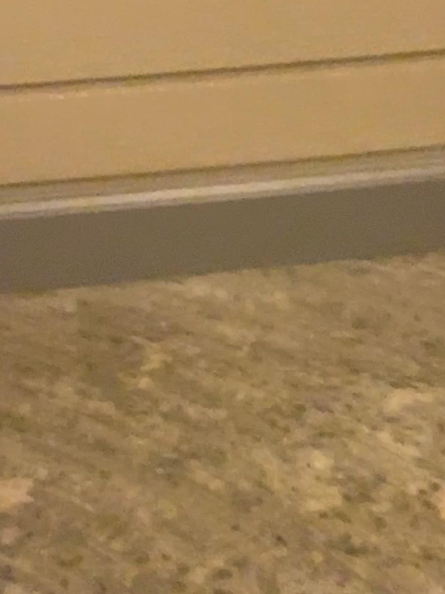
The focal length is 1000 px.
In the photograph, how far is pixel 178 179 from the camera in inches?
131

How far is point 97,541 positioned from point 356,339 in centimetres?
107

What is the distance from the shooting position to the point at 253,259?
3383 millimetres

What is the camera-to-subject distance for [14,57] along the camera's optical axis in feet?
10.2

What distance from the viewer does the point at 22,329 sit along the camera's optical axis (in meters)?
3.05

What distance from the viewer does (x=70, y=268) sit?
3.33 m

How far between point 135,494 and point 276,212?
4.56 feet

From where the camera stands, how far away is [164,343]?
114 inches

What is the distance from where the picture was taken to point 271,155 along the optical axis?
3.34 m

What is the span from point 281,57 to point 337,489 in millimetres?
1553

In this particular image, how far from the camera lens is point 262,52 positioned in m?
3.21

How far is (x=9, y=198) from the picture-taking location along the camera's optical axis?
10.7 feet

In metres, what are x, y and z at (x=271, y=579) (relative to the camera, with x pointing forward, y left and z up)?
(1.95, -0.10, -0.56)

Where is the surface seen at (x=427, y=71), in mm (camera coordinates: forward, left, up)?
(3291, -663, 728)

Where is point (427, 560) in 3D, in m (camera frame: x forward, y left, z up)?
(1.97, -0.41, -0.53)
